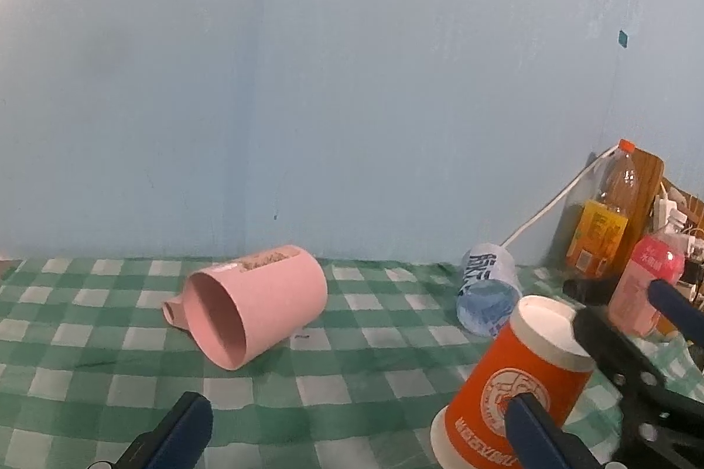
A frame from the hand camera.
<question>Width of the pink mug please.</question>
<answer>about 6.6 centimetres</answer>
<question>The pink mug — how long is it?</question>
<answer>about 11.5 centimetres</answer>
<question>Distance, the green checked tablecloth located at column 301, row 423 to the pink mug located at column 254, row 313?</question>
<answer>about 7.6 centimetres</answer>
